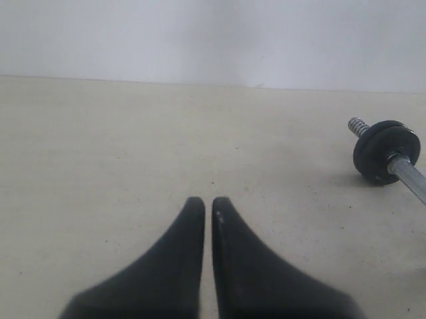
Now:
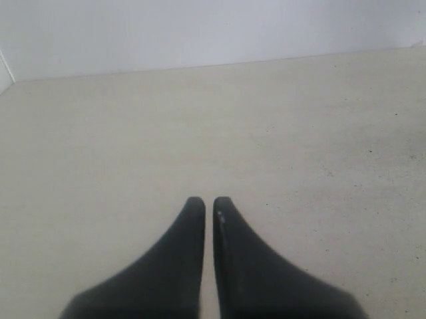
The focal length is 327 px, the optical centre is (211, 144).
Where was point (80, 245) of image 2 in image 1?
out of view
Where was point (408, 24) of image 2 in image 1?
[252, 67]
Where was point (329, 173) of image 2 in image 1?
[175, 205]
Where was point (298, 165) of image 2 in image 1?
[147, 197]
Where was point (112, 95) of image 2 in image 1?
out of view
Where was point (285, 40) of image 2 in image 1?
[146, 64]
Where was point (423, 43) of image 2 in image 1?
[264, 85]
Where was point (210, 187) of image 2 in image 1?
[44, 224]
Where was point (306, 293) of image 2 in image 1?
on the gripper
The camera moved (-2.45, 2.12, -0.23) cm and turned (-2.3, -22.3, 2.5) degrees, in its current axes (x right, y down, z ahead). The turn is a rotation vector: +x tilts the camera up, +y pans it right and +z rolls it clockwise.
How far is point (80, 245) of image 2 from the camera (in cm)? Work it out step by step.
In image 1: out of view, so can't triangulate
Estimated depth ≈ 33.1 cm
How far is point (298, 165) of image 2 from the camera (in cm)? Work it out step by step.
In image 1: (147, 197)
Lens distortion: small
Corrected for the turn = (147, 197) rotated by (2.3, 22.3, -2.5) degrees = (278, 183)
Disparity in x = 278 - 298 = -20 px
Pixels from centre = 278 - 211 = 67 px
Depth = (focal length * move right - pixels from centre * move ahead) / disparity = (327 * (-2.45) - 67 * (-0.23)) / (-20) = (-801.15 - (-15.41)) / (-20) = -785.74 / (-20) = 39.3 cm
